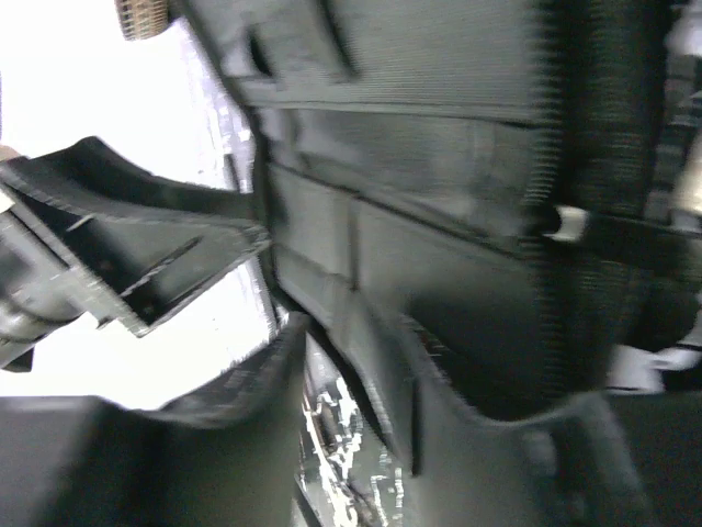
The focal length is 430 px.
* **pixel (215, 237) vs pixel (677, 350) nearer:** Pixel (677, 350).
* **est. distance pixel (596, 115) to pixel (426, 92):** 4.3 cm.
* **pixel (208, 156) camera distance:** 45.2 cm.
* **camera range to pixel (426, 92):** 10.2 cm.
